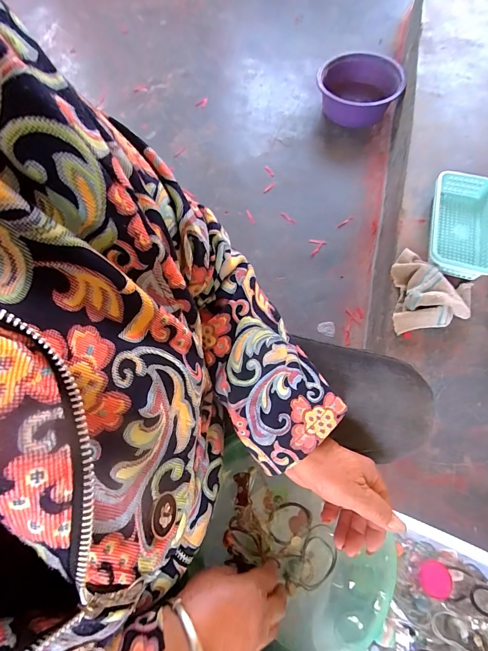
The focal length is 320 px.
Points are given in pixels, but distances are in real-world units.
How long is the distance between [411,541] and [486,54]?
4.263 ft

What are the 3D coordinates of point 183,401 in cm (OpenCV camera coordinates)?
(-4.2, 5.2, 22.1)

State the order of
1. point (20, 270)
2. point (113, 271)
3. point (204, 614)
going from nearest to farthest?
point (20, 270) → point (113, 271) → point (204, 614)

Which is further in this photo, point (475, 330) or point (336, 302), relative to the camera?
point (336, 302)

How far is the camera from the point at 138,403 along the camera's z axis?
0.606 feet

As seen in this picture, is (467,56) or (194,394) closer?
(194,394)

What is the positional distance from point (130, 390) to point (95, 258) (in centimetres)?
7.4

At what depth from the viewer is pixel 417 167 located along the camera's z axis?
82.7cm

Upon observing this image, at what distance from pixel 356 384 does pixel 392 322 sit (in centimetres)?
36.7

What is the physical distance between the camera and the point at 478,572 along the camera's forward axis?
46.4cm

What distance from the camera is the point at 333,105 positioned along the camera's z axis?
3.611ft

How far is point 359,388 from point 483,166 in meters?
0.82

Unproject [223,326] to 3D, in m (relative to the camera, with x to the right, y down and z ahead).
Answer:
(-0.020, 0.001, 0.316)

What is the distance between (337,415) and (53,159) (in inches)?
11.61

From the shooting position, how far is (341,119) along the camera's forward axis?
1144mm

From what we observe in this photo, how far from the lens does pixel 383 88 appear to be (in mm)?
1145

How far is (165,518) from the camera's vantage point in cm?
19.3

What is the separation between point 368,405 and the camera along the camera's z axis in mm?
346

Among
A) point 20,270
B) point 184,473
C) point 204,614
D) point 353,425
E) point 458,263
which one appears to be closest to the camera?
point 20,270

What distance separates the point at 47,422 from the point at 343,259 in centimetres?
94.4

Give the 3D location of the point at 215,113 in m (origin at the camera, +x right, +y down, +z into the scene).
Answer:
(-0.118, -0.878, 1.337)

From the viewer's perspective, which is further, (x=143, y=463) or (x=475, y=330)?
(x=475, y=330)

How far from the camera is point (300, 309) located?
35.84 inches
